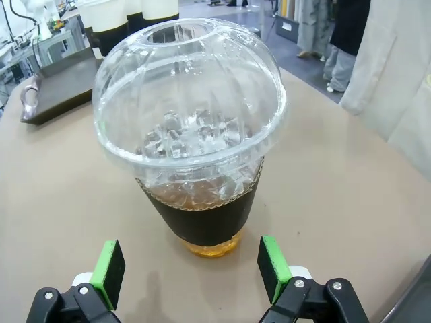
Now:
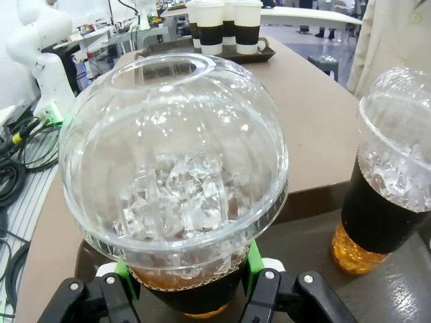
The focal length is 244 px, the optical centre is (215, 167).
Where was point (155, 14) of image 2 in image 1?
[56, 18]
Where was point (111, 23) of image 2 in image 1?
[11, 40]
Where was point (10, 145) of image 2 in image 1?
out of view
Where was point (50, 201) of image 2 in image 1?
out of view
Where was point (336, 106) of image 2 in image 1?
[319, 129]
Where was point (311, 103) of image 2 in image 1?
[284, 131]
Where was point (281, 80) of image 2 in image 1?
hidden
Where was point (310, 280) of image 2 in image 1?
on the gripper
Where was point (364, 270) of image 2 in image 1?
out of view
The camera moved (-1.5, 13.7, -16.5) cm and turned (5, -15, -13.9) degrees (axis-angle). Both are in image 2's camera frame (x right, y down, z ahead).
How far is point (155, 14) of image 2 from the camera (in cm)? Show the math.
Same point in image 1: (56, 18)
Lens distortion: too large to triangulate
Depth by eye ≈ 240.1 cm
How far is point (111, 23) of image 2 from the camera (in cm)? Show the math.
Same point in image 1: (11, 40)
Lens distortion: too large to triangulate
Depth by eye ≈ 212.0 cm
